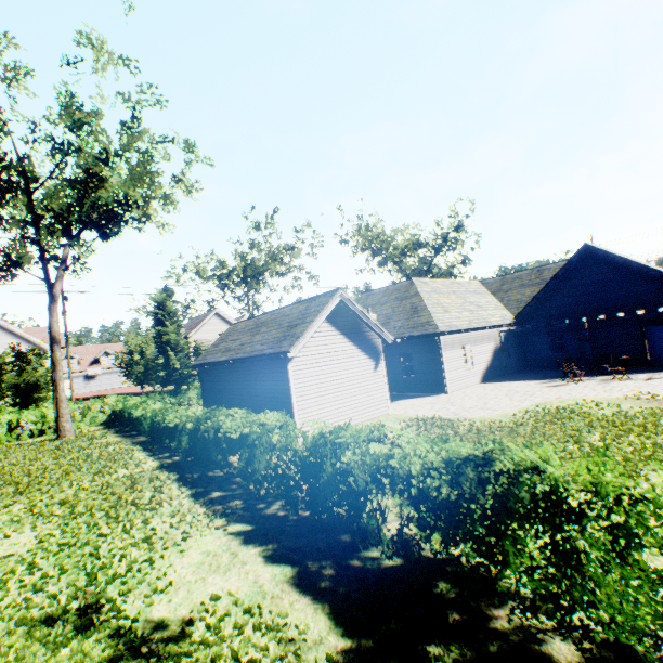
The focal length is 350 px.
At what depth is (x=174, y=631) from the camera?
4080 millimetres

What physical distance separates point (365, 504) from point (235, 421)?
203 inches

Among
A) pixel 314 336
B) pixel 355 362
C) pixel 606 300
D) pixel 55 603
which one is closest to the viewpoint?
pixel 55 603

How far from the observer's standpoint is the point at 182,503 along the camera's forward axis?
26.1 ft

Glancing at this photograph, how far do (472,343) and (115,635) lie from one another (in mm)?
21077

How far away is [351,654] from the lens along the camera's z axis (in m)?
3.65

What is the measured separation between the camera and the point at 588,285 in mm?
22233

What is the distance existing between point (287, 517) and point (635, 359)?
23520mm

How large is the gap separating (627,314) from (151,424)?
2656 centimetres

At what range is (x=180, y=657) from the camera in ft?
11.9

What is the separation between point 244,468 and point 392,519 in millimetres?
3908

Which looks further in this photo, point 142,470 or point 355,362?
point 355,362

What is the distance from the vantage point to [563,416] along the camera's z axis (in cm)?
1176

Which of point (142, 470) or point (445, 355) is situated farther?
point (445, 355)

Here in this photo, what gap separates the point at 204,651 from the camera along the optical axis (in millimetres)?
3682

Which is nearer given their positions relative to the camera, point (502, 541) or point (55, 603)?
point (502, 541)

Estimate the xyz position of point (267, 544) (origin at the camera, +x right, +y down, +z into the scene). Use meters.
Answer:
(-1.12, 3.71, 5.99)

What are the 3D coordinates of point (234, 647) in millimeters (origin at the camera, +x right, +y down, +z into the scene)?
(-1079, 3514, 3810)

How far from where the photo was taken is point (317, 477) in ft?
21.4

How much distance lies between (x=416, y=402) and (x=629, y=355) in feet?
46.0

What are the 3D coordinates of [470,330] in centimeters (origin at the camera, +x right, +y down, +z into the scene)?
(829, 0, 2070)

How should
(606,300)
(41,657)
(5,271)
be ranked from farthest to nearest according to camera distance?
1. (606,300)
2. (5,271)
3. (41,657)

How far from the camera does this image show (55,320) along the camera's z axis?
21463 millimetres
